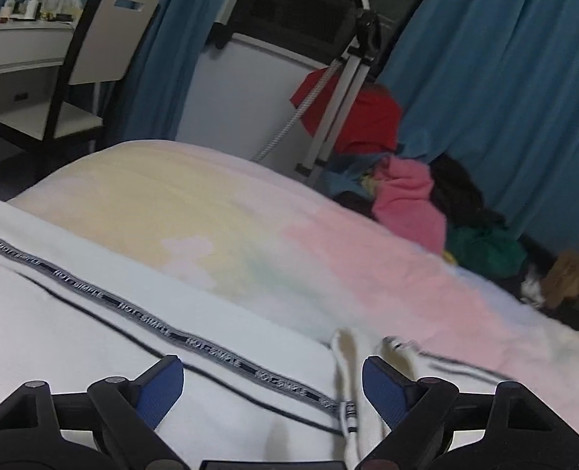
<question>Give the pixel coordinates of a chair.</question>
<answer>(83, 78)</answer>
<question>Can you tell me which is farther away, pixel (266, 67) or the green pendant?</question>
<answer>No green pendant in view.</answer>
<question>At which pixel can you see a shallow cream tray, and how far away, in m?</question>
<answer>Not in view.</answer>
